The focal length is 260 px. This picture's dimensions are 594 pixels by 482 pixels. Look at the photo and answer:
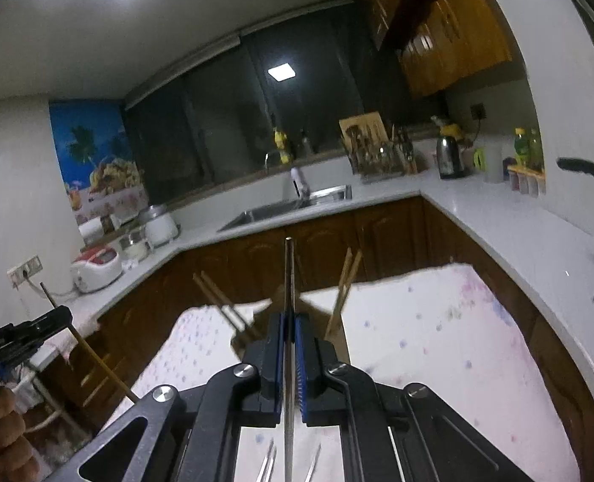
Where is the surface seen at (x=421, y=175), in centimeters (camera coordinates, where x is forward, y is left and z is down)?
(139.4, -74.2, -39.0)

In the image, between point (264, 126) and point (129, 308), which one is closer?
point (129, 308)

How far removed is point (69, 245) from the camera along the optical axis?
47.49 inches

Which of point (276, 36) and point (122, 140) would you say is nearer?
point (276, 36)

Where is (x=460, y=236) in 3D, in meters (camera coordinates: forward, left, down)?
(0.743, -0.541, -0.019)

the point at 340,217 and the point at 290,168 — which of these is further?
the point at 290,168

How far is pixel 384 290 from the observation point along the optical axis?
0.571m

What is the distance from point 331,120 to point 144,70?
1.661m

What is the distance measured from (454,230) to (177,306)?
147.2cm

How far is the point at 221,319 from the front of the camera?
66.7 centimetres

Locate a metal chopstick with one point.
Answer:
[289, 274]

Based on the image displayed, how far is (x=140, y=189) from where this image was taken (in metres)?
2.102

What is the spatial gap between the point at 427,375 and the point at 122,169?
2.513 m

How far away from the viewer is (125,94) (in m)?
1.821

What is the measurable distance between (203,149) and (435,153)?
1.790 meters

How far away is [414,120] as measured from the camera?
5.322ft

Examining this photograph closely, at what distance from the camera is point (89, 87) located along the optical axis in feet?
4.368

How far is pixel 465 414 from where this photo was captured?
0.770ft
